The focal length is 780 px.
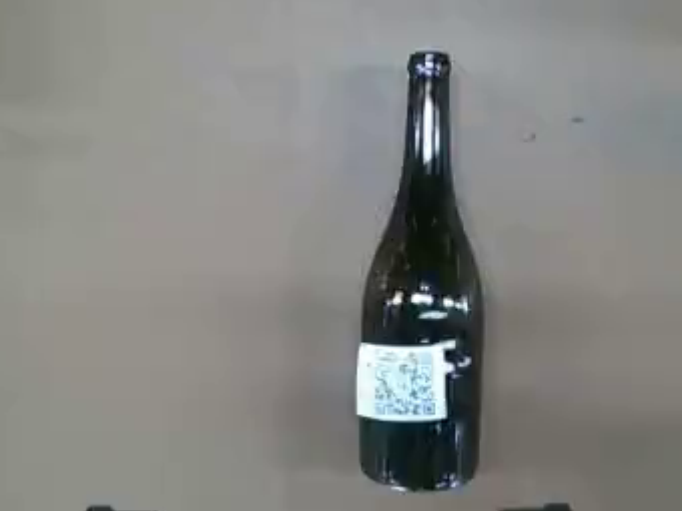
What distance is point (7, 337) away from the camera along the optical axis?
617 mm

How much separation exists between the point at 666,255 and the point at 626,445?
14.9cm

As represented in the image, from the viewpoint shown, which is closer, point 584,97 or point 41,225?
point 584,97

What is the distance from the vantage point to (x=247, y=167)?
582mm

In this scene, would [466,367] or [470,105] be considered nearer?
[466,367]

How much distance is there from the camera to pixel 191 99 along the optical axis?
579 millimetres

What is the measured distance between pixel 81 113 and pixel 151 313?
0.520ft

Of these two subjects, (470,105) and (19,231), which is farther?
(19,231)

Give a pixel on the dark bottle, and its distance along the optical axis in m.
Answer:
(424, 283), 0.518 m

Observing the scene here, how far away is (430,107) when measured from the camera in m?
0.528

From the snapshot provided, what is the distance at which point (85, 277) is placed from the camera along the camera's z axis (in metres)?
0.605

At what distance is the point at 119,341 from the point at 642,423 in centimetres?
40.8

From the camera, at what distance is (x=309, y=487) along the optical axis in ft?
1.997

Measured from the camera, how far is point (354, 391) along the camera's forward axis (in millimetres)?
596

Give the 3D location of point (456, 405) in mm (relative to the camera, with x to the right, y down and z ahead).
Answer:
(77, 101, 513)

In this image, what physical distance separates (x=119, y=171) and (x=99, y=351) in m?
0.141

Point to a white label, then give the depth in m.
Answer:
[406,381], 0.507 m

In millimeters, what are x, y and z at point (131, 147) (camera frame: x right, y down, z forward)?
(-155, -80, 589)

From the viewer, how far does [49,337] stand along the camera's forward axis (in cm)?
61.4
